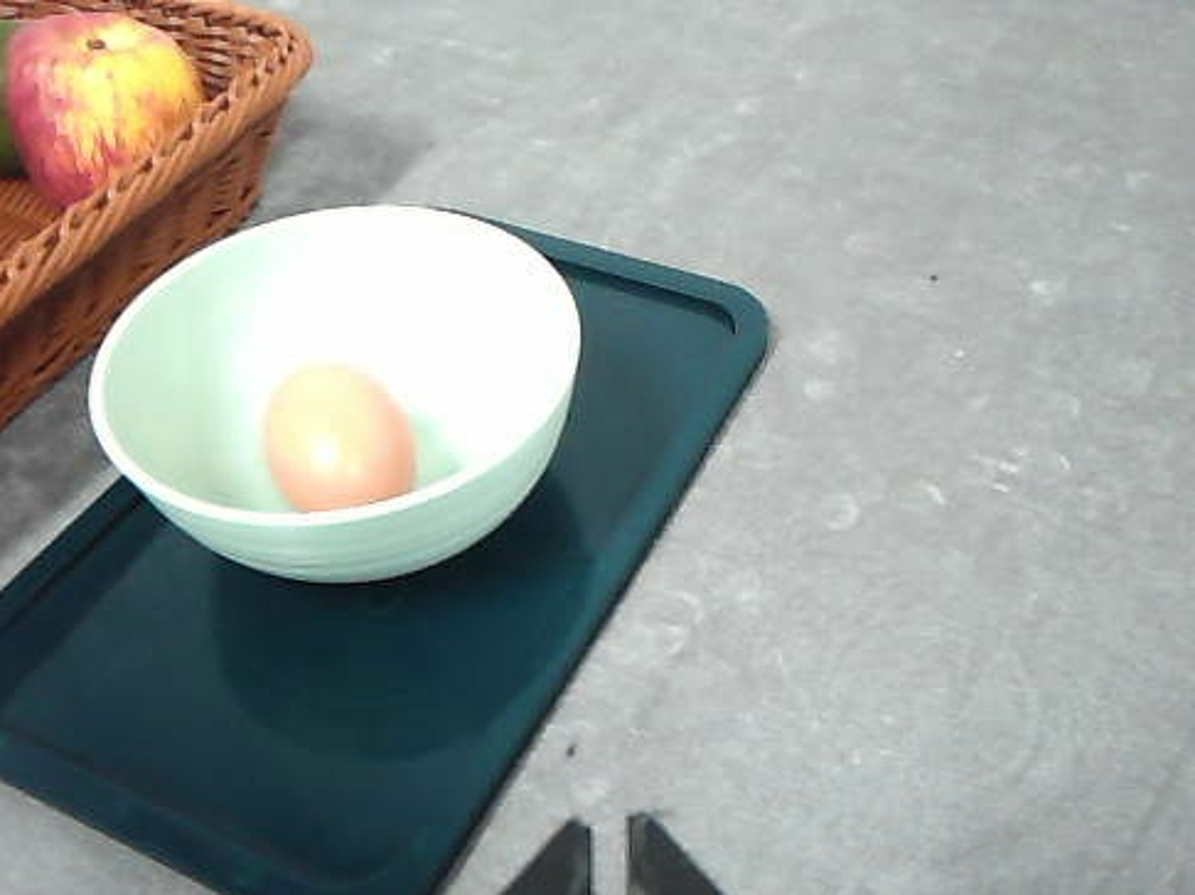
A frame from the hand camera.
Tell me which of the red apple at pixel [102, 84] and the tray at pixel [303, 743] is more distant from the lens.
red apple
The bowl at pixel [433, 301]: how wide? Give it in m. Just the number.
0.122
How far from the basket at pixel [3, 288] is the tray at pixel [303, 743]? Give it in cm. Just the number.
16.5
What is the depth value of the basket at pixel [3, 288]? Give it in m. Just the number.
0.330
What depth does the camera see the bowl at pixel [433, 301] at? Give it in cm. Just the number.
34.2
